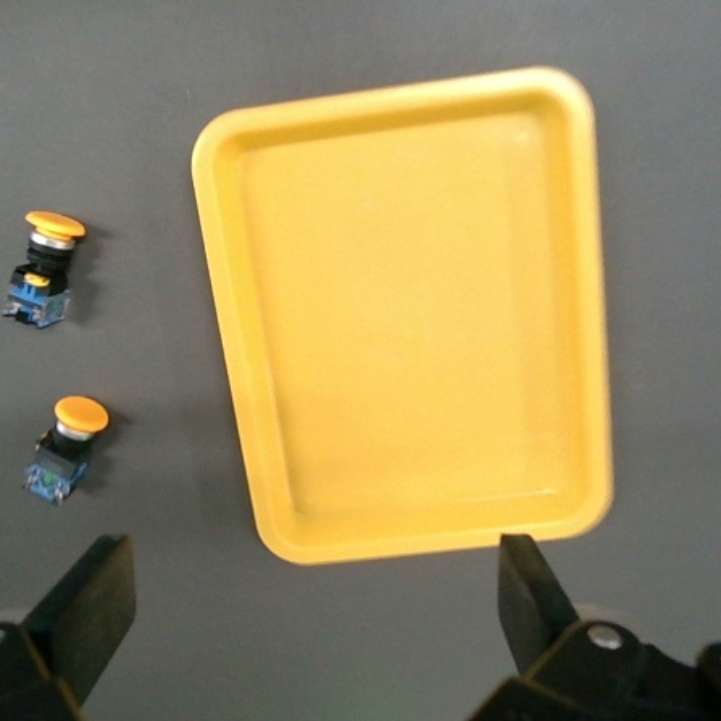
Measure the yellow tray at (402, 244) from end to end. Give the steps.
Physical span ≈ 33.2 cm
Edges: (385, 90), (448, 548)
Apparent span = √((448 − 385)² + (548 − 90)²) = 462 px
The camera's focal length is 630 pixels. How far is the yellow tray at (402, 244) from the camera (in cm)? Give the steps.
Distance = focal length × physical span / apparent span = 630 × 33.2 / 462 = 45.3 cm
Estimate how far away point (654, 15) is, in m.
0.42
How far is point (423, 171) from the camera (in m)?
0.44
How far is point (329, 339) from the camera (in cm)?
47.0
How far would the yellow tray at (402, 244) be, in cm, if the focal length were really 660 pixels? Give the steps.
Distance = focal length × physical span / apparent span = 660 × 33.2 / 462 = 47.4 cm
